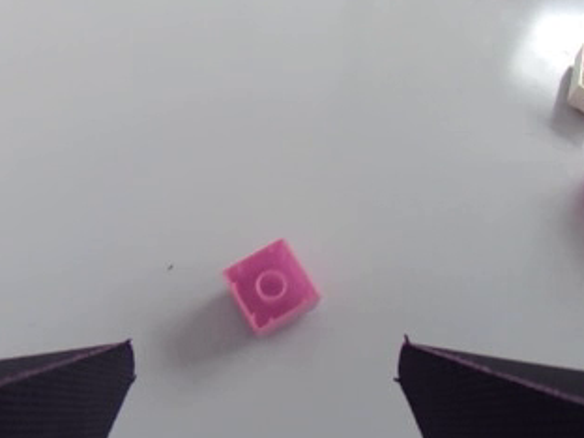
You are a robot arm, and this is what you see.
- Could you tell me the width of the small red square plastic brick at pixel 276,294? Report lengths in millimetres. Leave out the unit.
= 31
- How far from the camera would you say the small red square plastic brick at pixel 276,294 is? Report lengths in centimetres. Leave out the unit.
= 18.1
